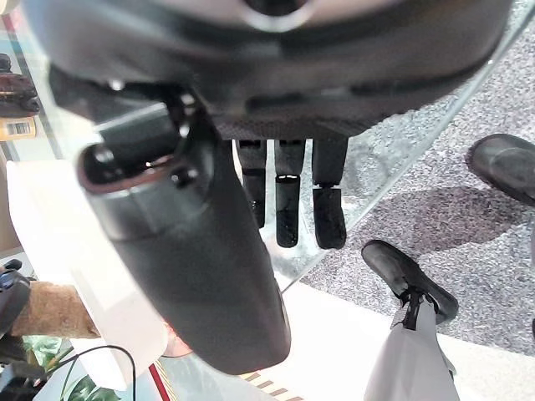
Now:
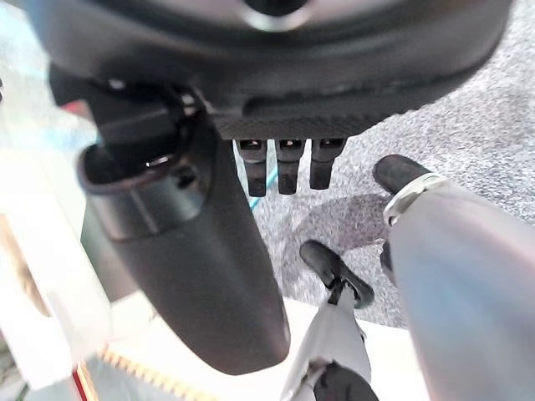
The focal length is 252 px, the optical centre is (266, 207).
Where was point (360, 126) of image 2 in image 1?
on the gripper
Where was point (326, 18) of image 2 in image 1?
on the gripper
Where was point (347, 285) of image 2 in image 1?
[424, 296]
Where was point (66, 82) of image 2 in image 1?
on the gripper
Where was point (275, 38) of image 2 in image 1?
on the gripper
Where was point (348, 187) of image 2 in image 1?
[429, 178]
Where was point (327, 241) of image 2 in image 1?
[397, 242]
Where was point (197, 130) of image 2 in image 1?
on the gripper
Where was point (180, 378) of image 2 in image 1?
hidden
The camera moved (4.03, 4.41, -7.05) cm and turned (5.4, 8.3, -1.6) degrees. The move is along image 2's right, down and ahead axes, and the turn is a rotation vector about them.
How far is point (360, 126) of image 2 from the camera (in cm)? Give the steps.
In image 1: it moves with the camera, so can't triangulate
Depth ≈ 8.0 cm
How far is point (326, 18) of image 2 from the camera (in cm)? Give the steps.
In image 1: it moves with the camera, so can't triangulate
Depth ≈ 4.3 cm
